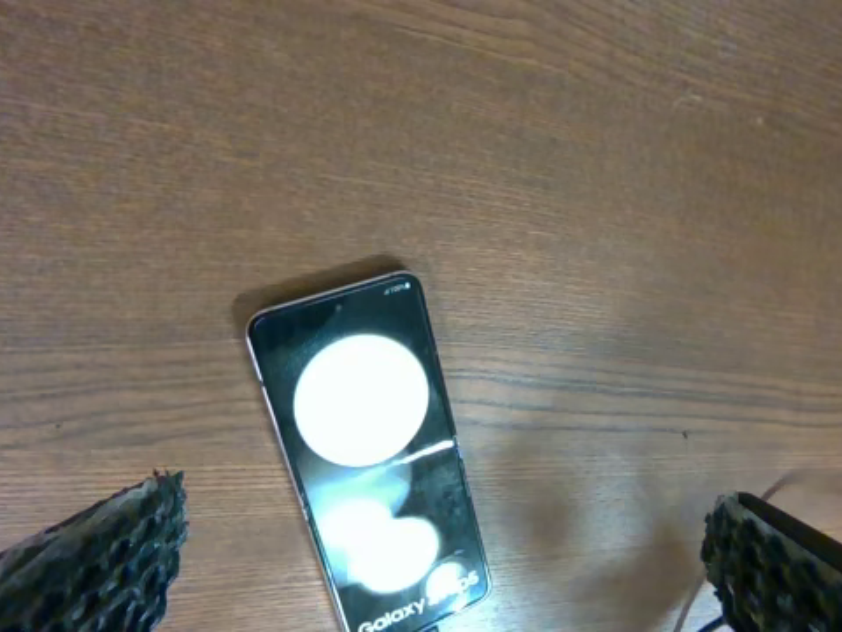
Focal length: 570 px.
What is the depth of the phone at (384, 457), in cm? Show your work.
Physical span ≈ 7.1 cm
Edge pixels: (293, 483), (455, 437)
Span in pixels = √((455 − 293)² + (483 − 437)²) = 168 px
Depth = focal length × physical span ÷ span in pixels = 570 × 7.1 ÷ 168 = 24.1 cm
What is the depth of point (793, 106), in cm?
31.3
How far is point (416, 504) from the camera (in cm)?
25.4
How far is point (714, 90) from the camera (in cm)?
29.0
